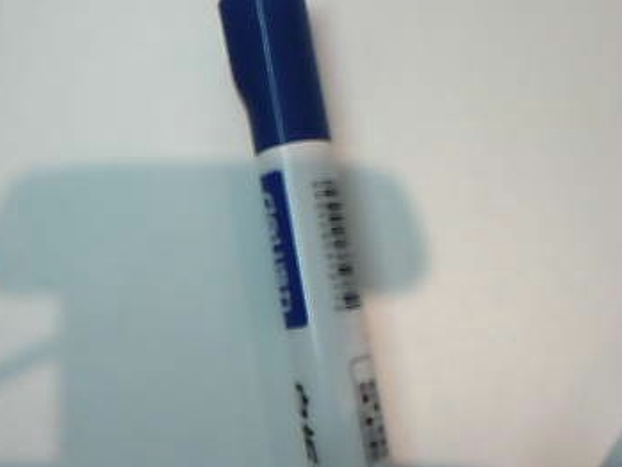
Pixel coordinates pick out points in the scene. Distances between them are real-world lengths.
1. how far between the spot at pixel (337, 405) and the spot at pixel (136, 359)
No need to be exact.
0.04m
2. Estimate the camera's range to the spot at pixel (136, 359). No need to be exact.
0.16m
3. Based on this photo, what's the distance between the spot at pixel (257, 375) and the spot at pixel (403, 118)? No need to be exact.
0.06m
